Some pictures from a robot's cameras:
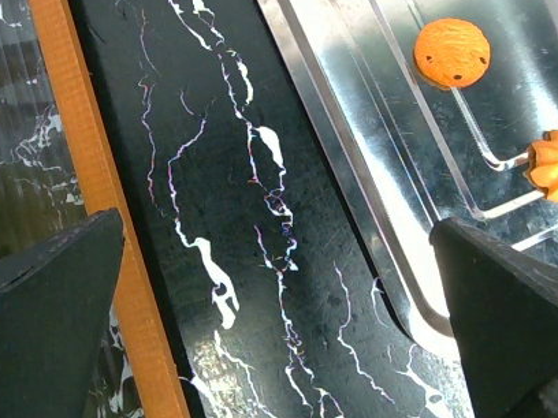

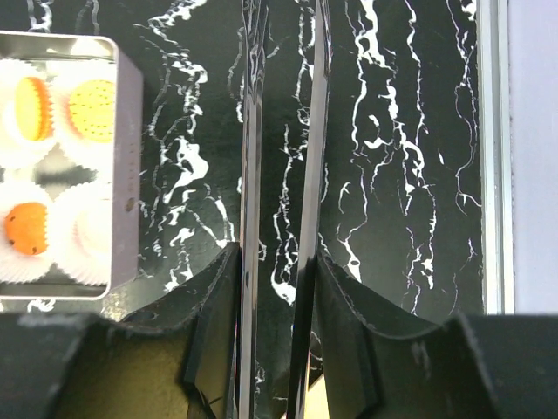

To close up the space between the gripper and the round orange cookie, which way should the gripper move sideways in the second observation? Left
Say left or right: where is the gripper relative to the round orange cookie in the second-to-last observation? Left
